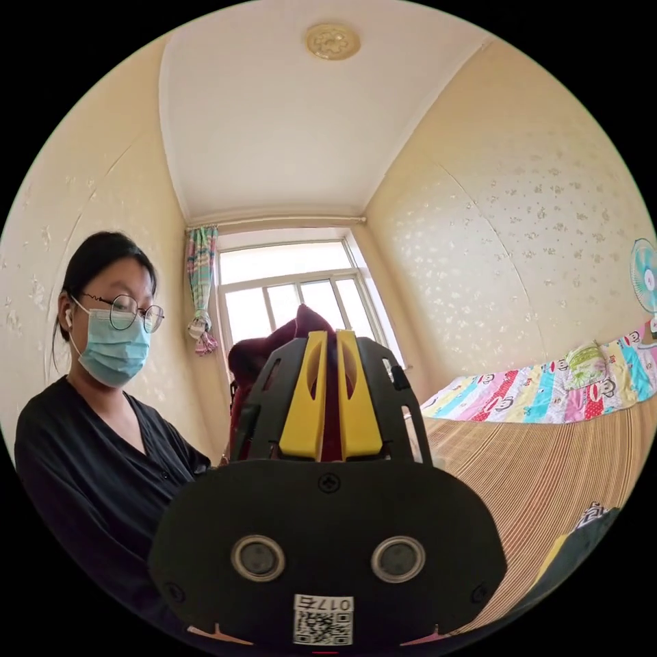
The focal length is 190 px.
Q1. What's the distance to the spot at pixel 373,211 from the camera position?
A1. Roughly 282.9 cm.

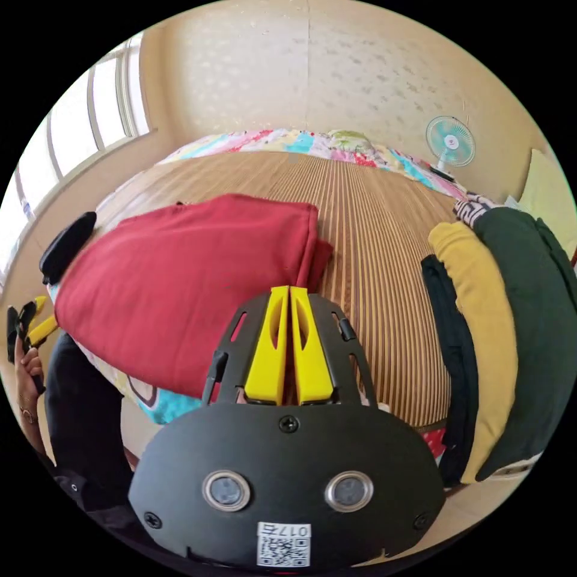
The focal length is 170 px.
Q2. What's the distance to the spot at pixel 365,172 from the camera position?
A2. Roughly 57.4 cm.

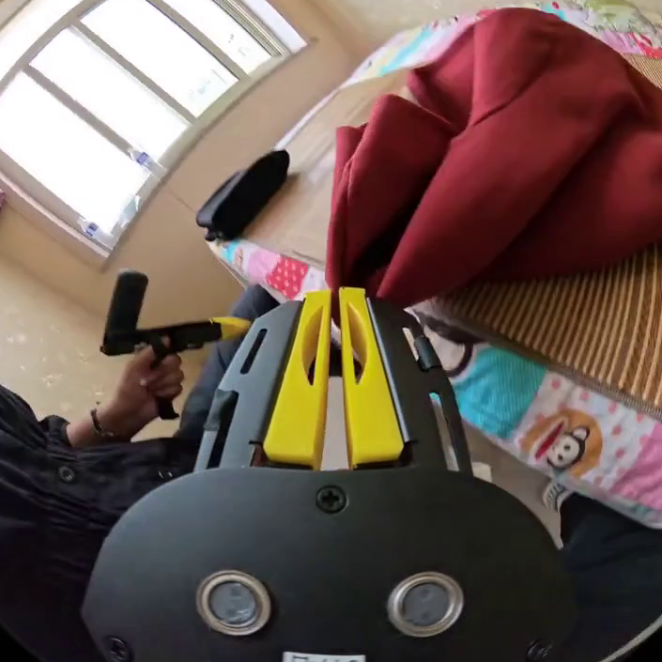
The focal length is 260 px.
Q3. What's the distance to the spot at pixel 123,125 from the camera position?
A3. Roughly 106.4 cm.

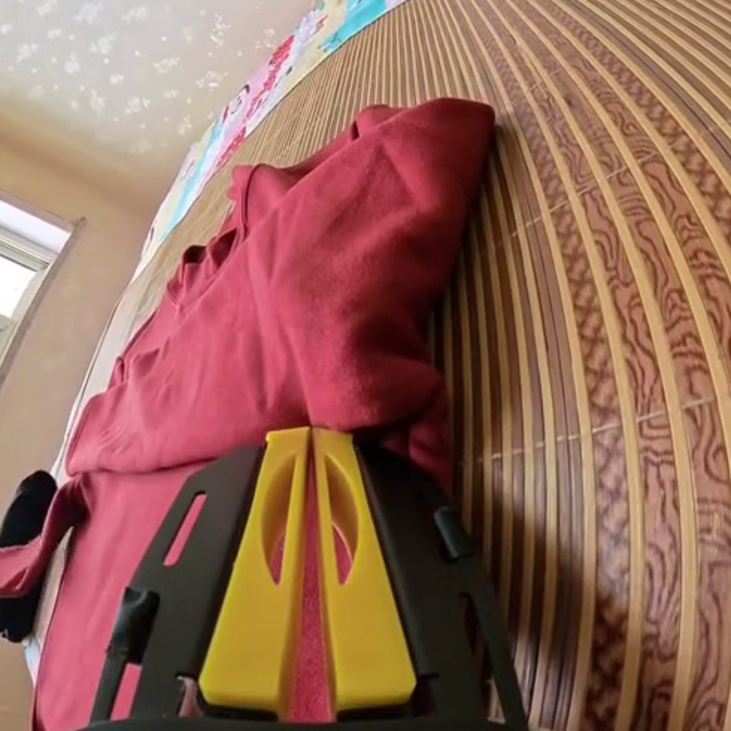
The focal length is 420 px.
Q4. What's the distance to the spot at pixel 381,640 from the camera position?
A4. Roughly 6.2 cm.

